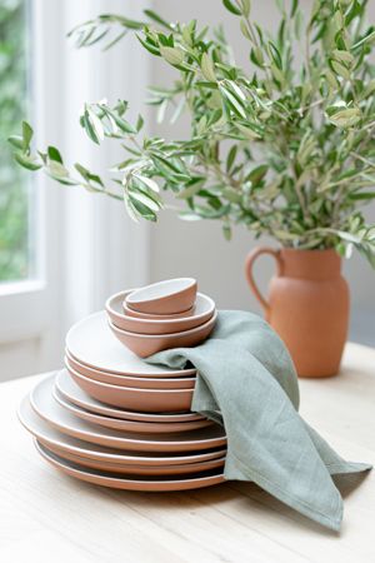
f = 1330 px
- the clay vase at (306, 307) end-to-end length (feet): 0.7
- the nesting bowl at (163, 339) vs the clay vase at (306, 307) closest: nesting bowl
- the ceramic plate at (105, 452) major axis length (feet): 0.8
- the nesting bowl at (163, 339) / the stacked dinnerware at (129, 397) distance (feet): 0.3
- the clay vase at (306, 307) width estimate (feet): 0.5
